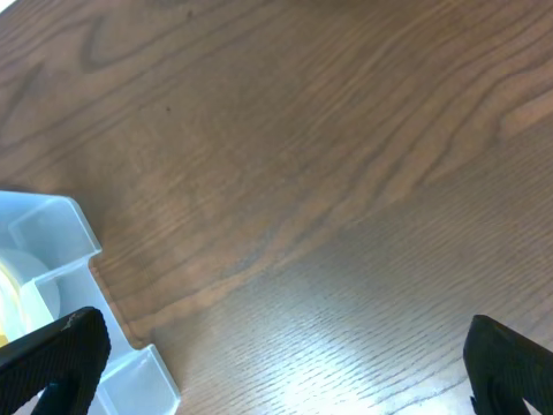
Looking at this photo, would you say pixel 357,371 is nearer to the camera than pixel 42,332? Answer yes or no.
No.
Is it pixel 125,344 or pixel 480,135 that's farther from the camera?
Probably pixel 125,344.
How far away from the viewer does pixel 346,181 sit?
It's 32.2 centimeters away.
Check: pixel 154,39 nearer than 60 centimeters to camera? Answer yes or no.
Yes.
